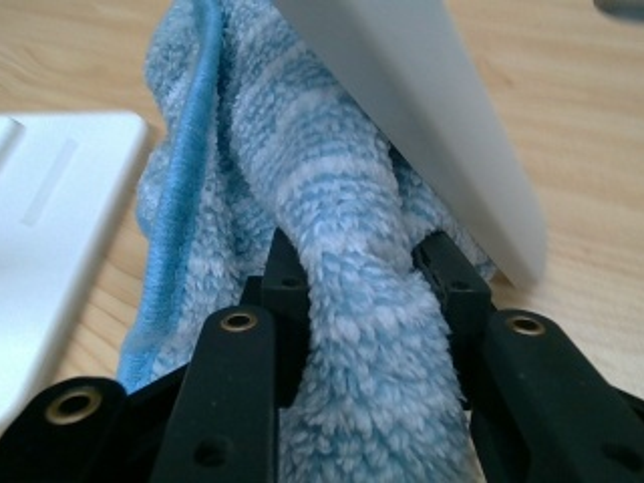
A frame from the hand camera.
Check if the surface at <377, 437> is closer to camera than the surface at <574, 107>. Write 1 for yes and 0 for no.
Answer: 1
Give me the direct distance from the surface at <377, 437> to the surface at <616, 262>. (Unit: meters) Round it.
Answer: 0.14
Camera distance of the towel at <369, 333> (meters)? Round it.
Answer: 0.07
